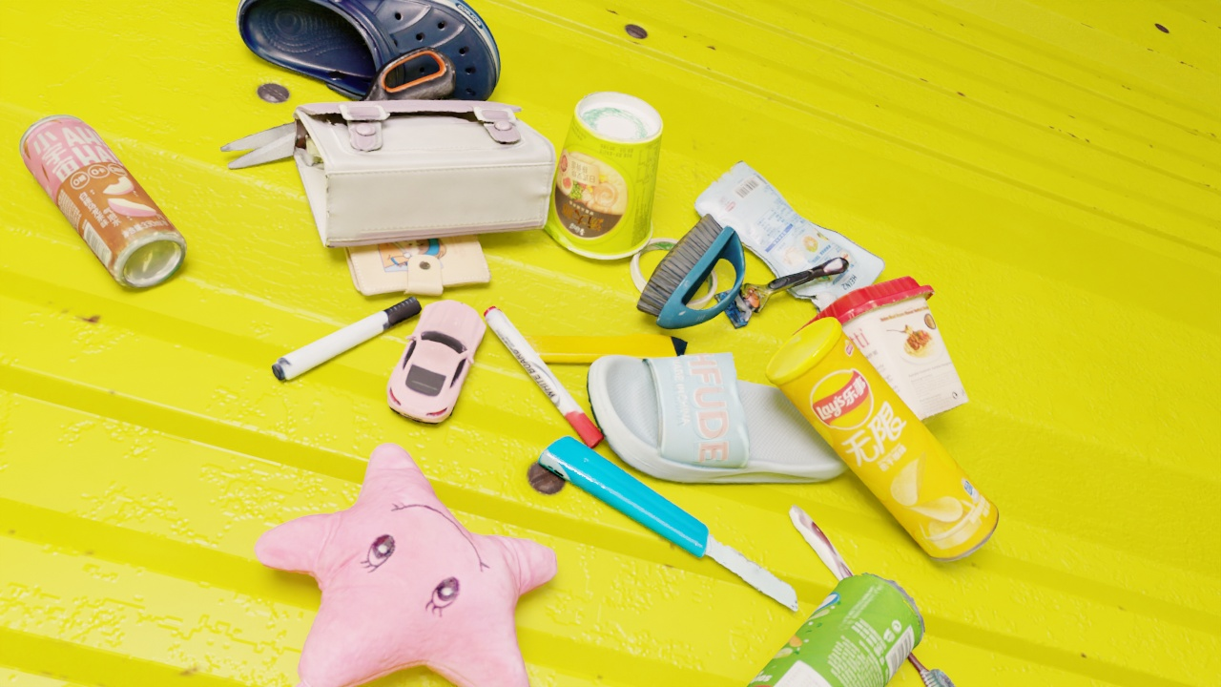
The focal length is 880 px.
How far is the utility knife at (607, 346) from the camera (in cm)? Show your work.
Opposite edges: (535, 350), (686, 346)
Actual span across the line of sight ≈ 13.1 cm
Span in the image = √((686 − 535)² + (350 − 346)²) = 151 px
Depth = focal length × actual span / span in the image = 880 × 13.1 / 151 = 76.3 cm
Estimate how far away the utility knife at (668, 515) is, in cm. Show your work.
Opposite edges: (547, 446), (796, 601)
Actual span across the line of sight ≈ 22.4 cm
Span in the image = √((796 − 547)² + (601 − 446)²) = 293 px
Depth = focal length × actual span / span in the image = 880 × 22.4 / 293 = 67.3 cm
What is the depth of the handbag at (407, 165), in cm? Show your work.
Opposite edges: (298, 170), (555, 164)
Actual span across the line of sight ≈ 22.6 cm
Span in the image = √((555 − 298)² + (170 − 164)²) = 257 px
Depth = focal length × actual span / span in the image = 880 × 22.6 / 257 = 77.4 cm
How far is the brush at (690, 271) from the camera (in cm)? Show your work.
Opposite edges: (736, 233), (658, 325)
Actual span across the line of sight ≈ 11.0 cm
Span in the image = √((736 − 658)² + (325 − 233)²) = 121 px
Depth = focal length × actual span / span in the image = 880 × 11.0 / 121 = 80.0 cm
